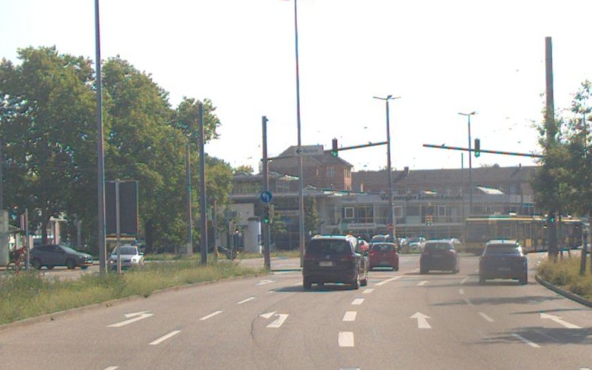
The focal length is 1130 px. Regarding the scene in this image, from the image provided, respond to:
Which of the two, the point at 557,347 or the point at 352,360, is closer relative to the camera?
the point at 352,360

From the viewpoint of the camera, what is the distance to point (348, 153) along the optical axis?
5509 centimetres

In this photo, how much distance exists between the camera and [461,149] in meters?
54.7

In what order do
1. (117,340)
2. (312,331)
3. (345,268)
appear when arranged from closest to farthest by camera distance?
(117,340) < (312,331) < (345,268)

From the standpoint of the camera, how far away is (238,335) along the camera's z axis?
1938 centimetres

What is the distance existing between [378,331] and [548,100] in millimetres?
36484

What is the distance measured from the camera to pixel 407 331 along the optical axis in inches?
797

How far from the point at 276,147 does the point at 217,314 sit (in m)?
30.1

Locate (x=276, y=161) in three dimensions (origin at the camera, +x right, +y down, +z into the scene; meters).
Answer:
(-0.94, -1.05, 54.81)

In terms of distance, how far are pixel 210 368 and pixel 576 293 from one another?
19420mm

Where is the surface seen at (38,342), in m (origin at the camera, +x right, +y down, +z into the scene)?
(-4.06, 2.37, 18.00)

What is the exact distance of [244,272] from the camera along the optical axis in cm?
4756

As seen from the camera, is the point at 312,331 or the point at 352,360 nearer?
the point at 352,360

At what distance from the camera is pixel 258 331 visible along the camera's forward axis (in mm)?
20101

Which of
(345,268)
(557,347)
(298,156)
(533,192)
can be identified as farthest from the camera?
(298,156)

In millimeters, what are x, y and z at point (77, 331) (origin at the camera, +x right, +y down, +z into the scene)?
(-3878, 2489, 20222)

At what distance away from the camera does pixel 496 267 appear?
41006 mm

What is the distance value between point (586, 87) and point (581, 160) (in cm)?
220

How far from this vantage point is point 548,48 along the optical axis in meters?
54.6

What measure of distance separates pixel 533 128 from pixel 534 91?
1520 millimetres

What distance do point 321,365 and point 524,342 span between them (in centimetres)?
468

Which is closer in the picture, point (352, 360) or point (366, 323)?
point (352, 360)

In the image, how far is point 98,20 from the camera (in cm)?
3347
